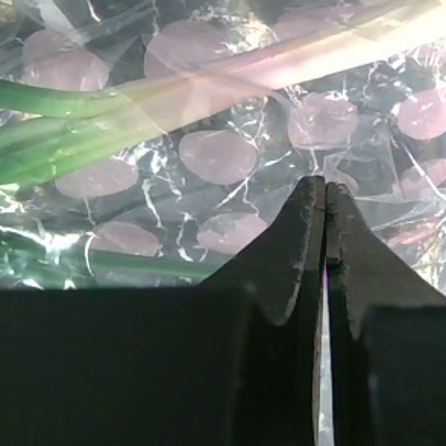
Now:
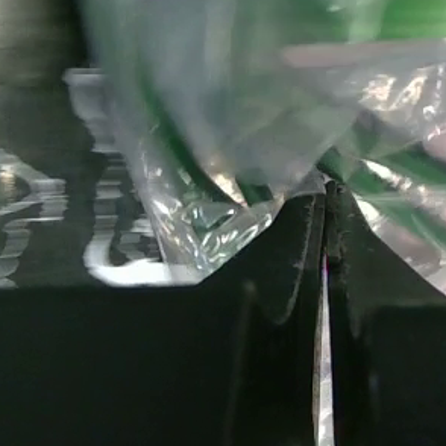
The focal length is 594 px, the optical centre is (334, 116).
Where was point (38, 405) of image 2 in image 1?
on the gripper
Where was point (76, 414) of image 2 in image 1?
on the gripper
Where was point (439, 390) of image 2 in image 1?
on the gripper
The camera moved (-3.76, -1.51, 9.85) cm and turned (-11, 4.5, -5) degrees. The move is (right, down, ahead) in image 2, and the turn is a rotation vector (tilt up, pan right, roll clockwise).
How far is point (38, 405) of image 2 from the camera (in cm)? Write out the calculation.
In image 1: it moves with the camera, so can't triangulate
Depth ≈ 3.0 cm
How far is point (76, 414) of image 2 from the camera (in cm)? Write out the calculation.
In image 1: it moves with the camera, so can't triangulate
Depth ≈ 3.0 cm
